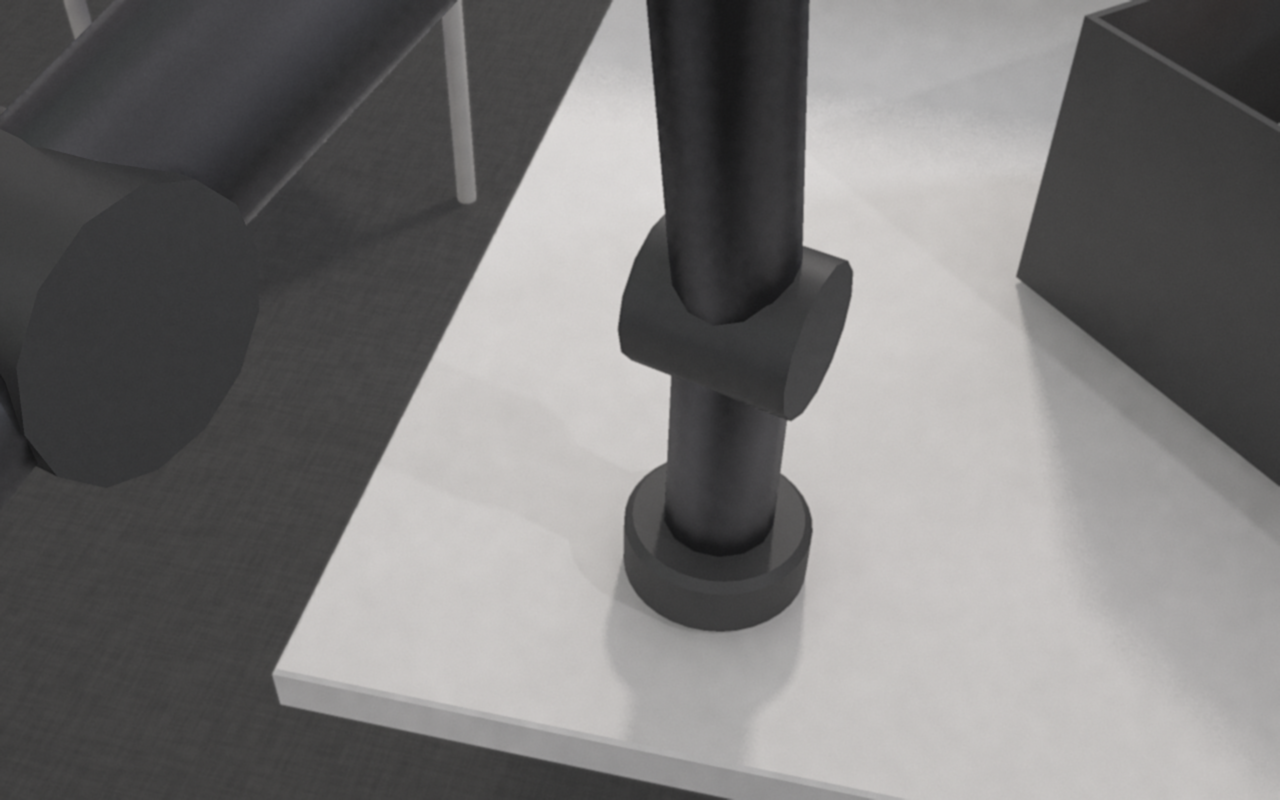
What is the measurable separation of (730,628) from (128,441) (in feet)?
1.25

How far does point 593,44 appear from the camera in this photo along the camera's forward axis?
1018 millimetres

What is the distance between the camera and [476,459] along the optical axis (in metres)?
0.71

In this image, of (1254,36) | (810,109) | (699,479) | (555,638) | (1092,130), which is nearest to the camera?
(699,479)

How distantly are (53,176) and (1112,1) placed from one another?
3.236ft

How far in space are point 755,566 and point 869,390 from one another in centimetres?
17.4

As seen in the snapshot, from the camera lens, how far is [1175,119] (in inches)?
26.66

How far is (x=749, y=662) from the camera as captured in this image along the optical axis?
0.62m

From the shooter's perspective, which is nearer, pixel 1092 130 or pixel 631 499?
pixel 631 499

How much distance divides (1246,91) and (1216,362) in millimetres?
210

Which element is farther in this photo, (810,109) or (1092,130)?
(810,109)

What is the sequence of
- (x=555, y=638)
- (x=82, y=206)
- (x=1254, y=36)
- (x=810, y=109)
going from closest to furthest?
(x=82, y=206) < (x=555, y=638) < (x=1254, y=36) < (x=810, y=109)

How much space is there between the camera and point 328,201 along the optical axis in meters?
2.09

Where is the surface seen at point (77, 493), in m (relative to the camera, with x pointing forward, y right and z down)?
(1.650, -0.674, 0.112)

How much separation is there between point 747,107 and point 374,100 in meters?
1.97

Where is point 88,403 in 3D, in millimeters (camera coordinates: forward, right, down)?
(274, -110, 1)

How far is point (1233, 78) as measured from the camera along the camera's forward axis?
0.81m

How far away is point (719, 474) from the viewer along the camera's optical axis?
0.58 m

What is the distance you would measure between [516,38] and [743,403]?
203.3 cm

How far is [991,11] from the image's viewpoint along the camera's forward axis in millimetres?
1067

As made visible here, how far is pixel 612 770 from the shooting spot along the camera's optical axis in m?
0.60

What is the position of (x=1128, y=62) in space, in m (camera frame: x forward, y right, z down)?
(0.690, 0.245, -0.169)
